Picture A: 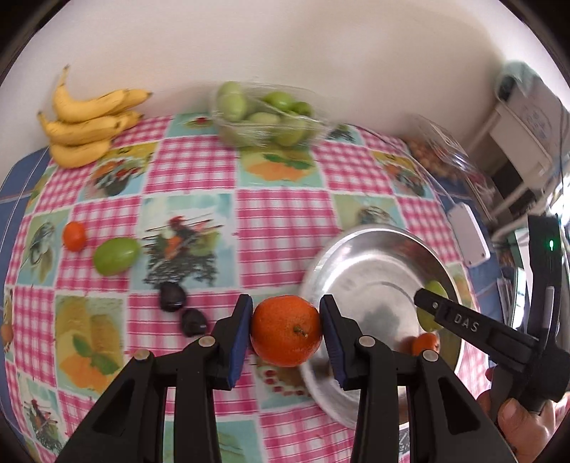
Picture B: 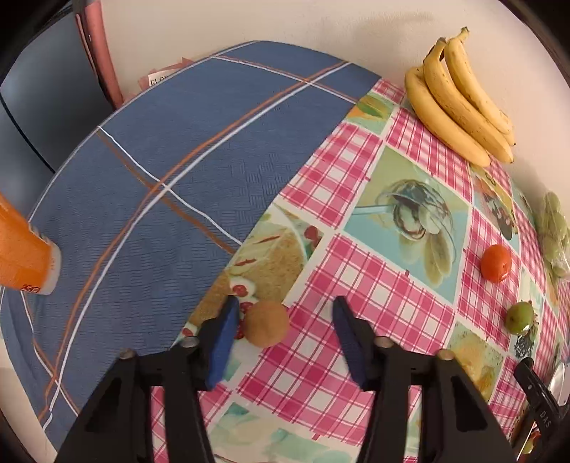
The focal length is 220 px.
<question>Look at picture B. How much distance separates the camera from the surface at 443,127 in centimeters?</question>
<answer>19.5 centimetres</answer>
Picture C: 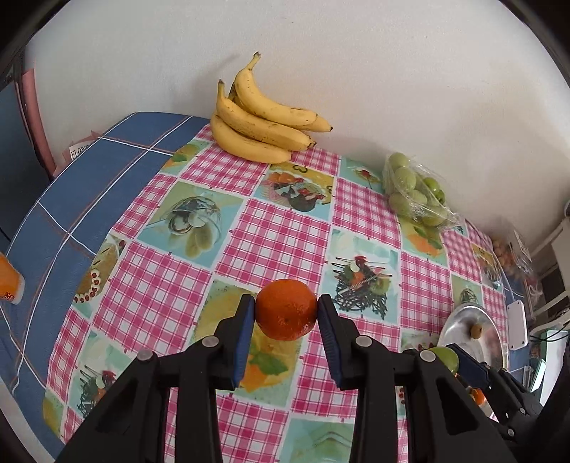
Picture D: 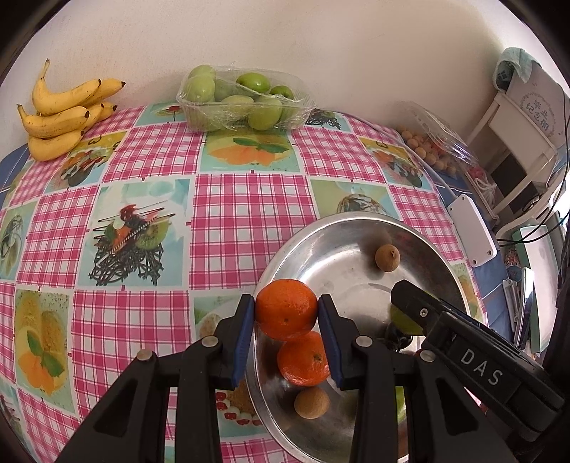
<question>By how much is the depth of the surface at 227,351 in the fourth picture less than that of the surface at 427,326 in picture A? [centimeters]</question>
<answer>10.5 centimetres</answer>
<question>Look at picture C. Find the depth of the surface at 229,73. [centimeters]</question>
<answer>33.9 centimetres</answer>
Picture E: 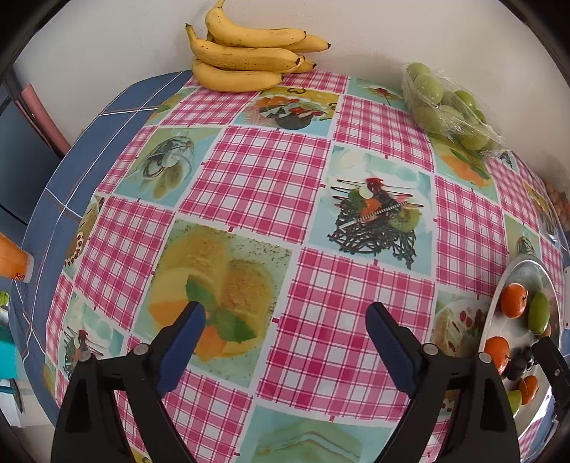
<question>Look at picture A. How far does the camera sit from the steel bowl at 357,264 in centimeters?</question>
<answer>24.8 centimetres</answer>
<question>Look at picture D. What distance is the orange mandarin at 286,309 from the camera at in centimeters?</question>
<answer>10.8 centimetres</answer>
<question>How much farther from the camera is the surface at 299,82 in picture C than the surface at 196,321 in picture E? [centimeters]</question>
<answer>24.1 centimetres</answer>
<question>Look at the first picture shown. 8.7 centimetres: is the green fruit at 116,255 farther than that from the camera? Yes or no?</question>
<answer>yes</answer>
